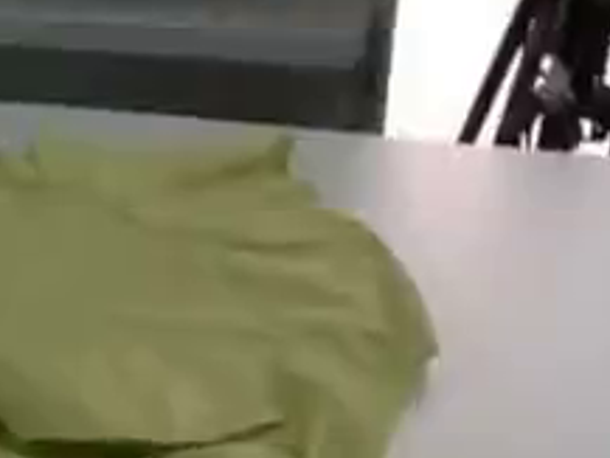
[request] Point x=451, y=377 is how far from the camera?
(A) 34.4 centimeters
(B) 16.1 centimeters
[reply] A
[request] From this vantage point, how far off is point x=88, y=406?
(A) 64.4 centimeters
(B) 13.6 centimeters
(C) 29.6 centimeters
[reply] C
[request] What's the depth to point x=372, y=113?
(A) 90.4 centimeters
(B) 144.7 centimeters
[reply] B
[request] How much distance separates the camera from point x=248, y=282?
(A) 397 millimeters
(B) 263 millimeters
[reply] A
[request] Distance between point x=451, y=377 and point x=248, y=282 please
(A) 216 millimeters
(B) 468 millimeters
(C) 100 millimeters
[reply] C
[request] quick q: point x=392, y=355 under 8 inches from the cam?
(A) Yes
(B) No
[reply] B
